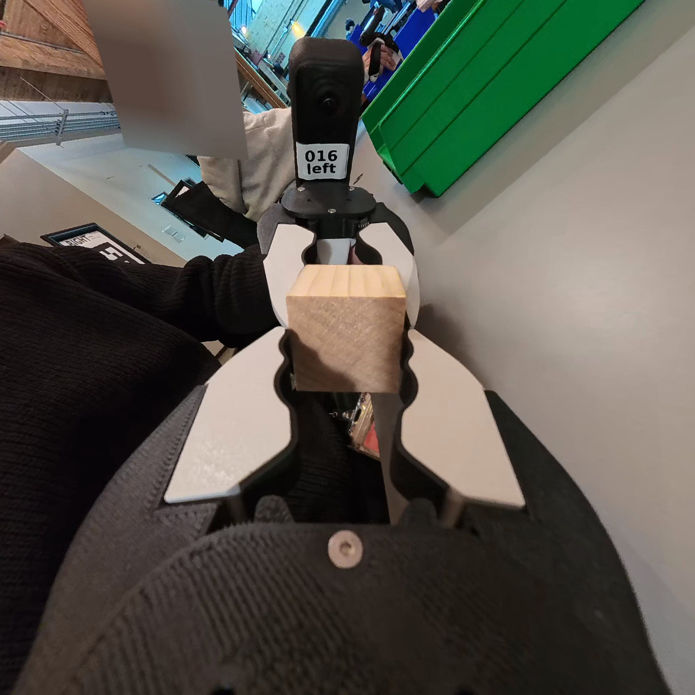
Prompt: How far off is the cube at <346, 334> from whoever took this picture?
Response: 12.8 centimeters

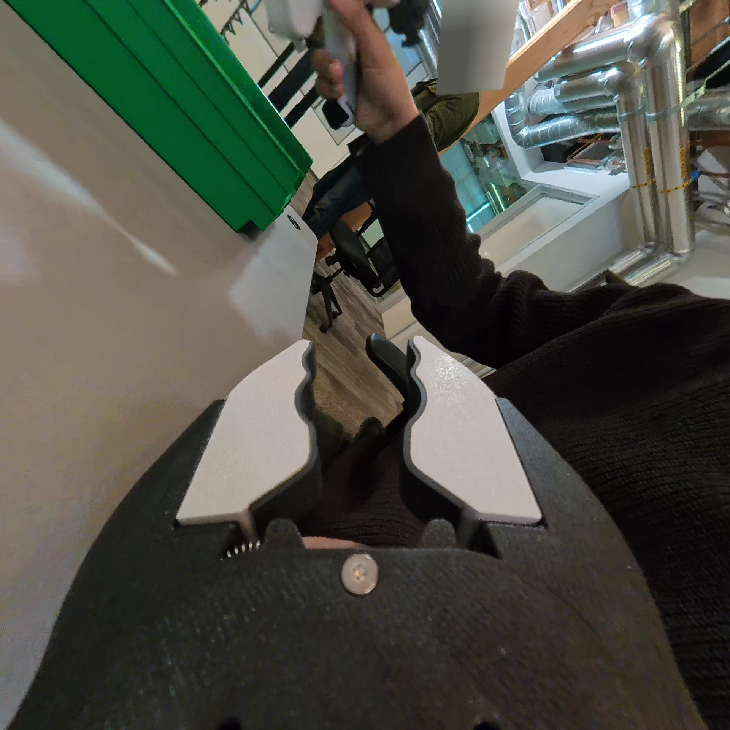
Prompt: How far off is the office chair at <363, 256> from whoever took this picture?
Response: 214.0 centimeters

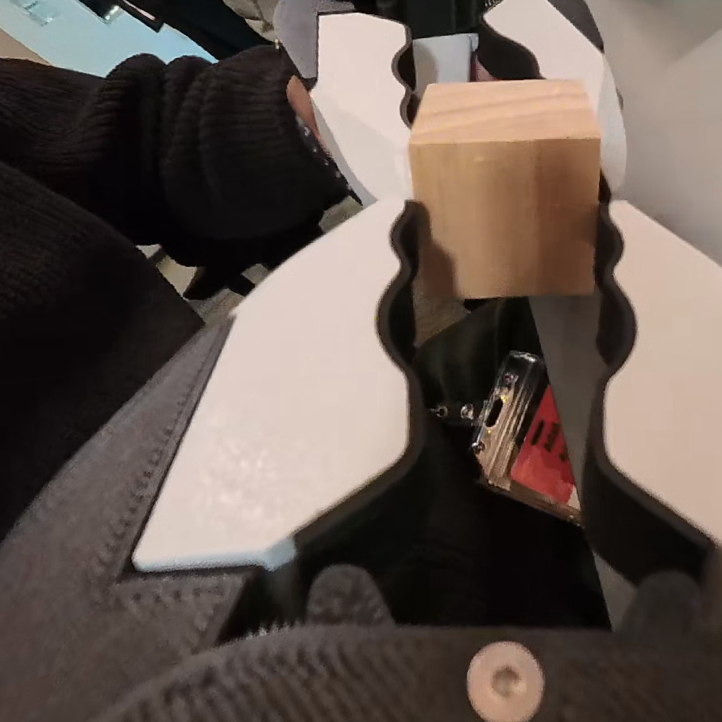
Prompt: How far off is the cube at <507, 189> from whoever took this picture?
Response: 12.2 centimeters

